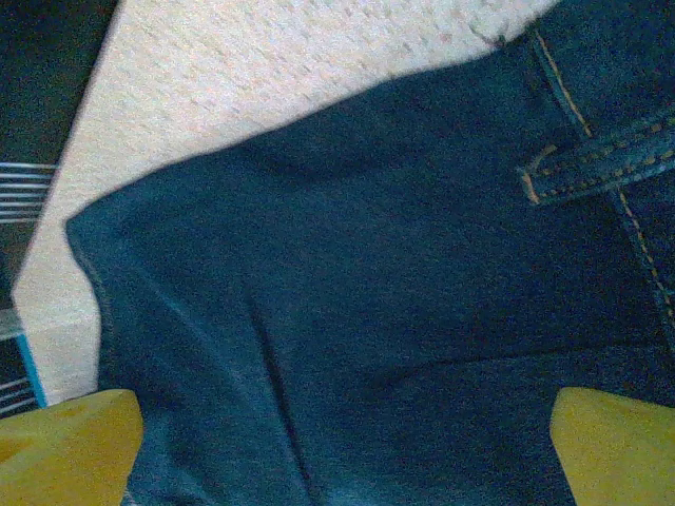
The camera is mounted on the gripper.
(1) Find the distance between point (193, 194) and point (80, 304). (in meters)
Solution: 0.291
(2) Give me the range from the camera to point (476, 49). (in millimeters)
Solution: 150
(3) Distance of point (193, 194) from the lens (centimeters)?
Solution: 26.4
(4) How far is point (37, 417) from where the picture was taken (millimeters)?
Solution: 77
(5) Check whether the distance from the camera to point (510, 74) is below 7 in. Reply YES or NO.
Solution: YES
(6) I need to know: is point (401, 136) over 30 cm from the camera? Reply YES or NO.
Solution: NO
